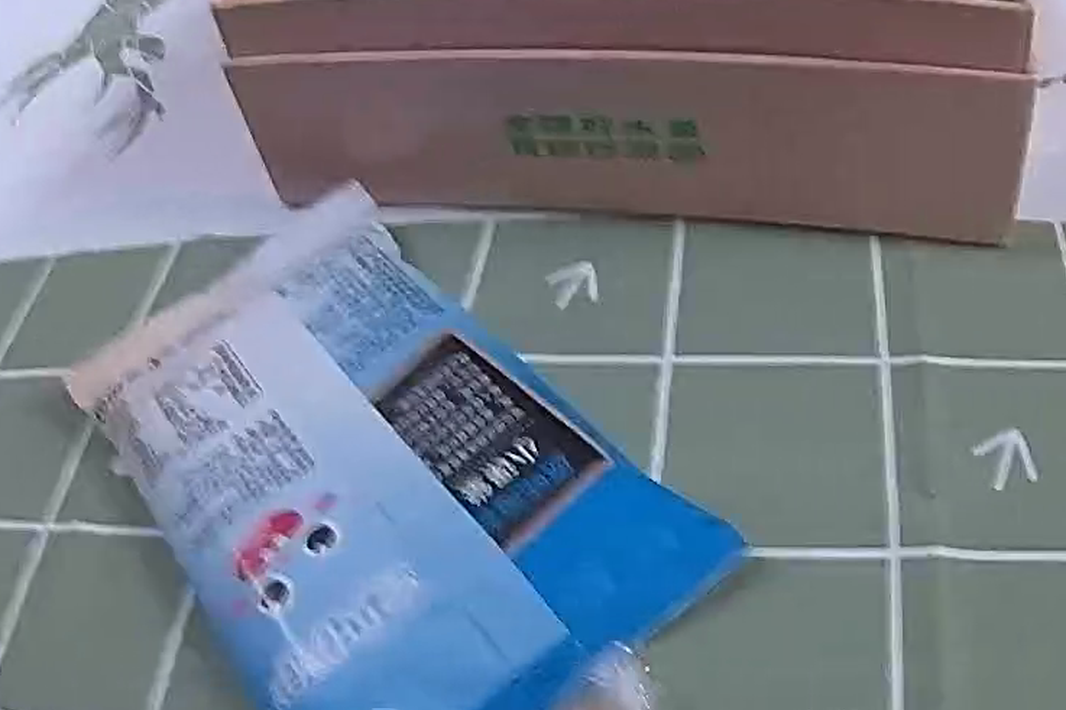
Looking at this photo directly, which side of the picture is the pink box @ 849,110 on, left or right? Right.
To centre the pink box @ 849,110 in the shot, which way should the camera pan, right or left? Right.
